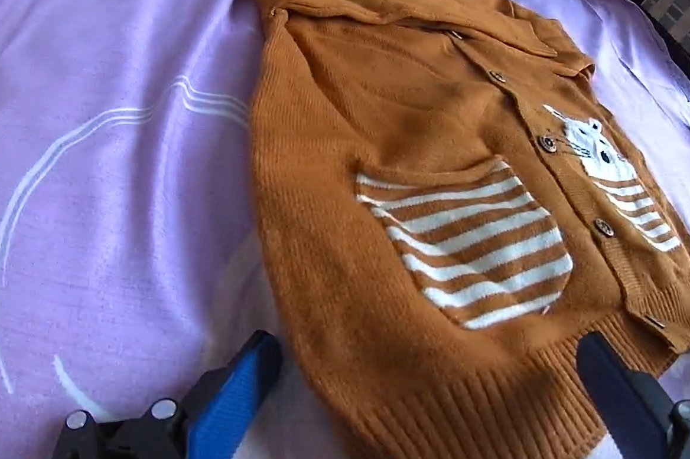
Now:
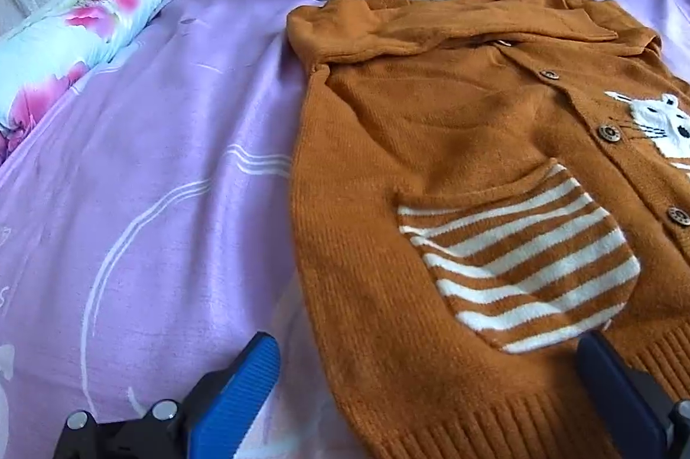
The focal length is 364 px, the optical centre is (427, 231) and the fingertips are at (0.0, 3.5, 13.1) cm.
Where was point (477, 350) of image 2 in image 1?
[443, 325]
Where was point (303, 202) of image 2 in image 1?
[267, 155]
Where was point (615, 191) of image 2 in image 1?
[551, 196]
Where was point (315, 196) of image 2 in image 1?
[279, 150]
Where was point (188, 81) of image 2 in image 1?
out of view
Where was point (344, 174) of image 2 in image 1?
[305, 131]
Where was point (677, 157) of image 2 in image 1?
[597, 178]
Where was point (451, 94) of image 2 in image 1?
[406, 72]
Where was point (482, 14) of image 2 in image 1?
[441, 2]
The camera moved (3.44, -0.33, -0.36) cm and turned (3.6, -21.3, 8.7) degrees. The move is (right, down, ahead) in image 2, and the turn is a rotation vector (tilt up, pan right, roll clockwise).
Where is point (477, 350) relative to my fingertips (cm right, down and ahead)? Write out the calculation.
Same point in image 1: (443, 325)
Lens distortion: small
Corrected for the turn = (443, 325) rotated by (-3.6, 21.3, -8.7) degrees = (607, 346)
Disparity in x = 607 - 477 = 130 px
Pixels from centre = 607 - 427 = 180 px
Depth = (focal length · move right - pixels from centre · move ahead) / disparity = (364 · 3.44 - 180 · (-0.36)) / 130 = (1252.16 - (-64.8)) / 130 = 1316.96 / 130 = 10.1 cm
Right of the camera ≈ 1.5 cm
Down from the camera ≈ 3.5 cm
From the fingertips = (right, down, depth) - fingertips = (1.5, 3.5, 10.1) - (0.0, 3.5, 13.1) = (1.5, 0.0, -3.0) cm
Would the fingertips close on that exact spot? maybe
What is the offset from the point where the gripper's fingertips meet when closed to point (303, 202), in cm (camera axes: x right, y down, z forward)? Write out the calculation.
Same point in image 1: (267, 155)
Lens distortion: too large to triangulate
Depth by eye ≈ 13.9 cm
Right of the camera ≈ -4.9 cm
Down from the camera ≈ -1.2 cm
From the fingertips = (right, down, depth) - fingertips = (-4.9, -1.2, 13.9) - (0.0, 3.5, 13.1) = (-4.9, -4.7, 0.8) cm
Would the fingertips close on that exact spot? no
